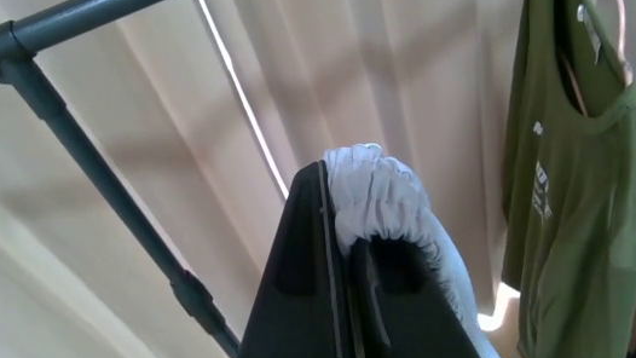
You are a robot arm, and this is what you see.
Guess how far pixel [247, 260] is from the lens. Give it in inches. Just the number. 33.6
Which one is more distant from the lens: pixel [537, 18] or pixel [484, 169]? pixel [484, 169]
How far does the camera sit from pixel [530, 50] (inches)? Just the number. 19.6
